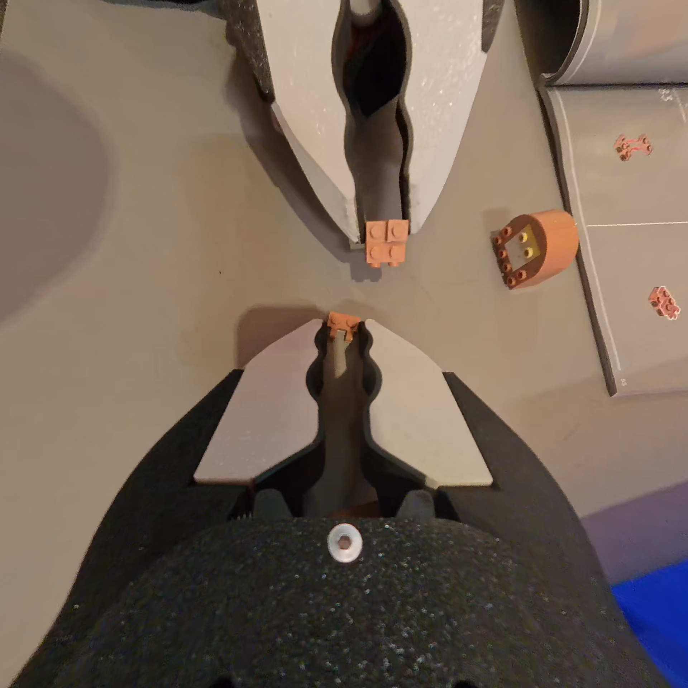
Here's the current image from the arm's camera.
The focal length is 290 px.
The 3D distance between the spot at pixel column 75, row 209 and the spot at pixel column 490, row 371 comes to 23 cm.
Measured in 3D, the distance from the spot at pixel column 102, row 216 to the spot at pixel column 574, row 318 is 26 cm.
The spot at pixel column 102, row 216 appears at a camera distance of 15 cm.
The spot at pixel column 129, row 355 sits 14 cm from the camera.
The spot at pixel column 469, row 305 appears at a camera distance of 15 cm.
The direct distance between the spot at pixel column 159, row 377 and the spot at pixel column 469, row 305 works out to 16 cm.
